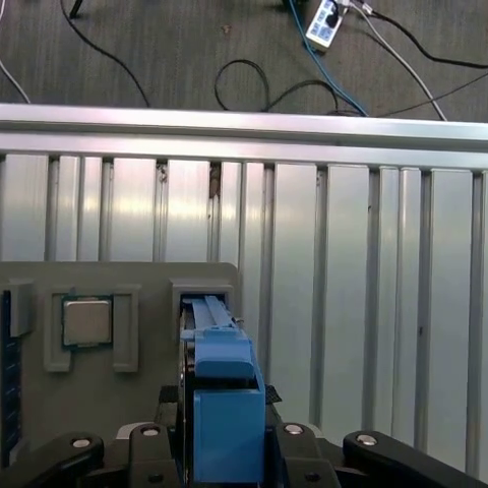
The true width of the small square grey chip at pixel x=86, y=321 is 3.2cm.
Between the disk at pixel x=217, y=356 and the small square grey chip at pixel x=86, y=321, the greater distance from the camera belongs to the small square grey chip.
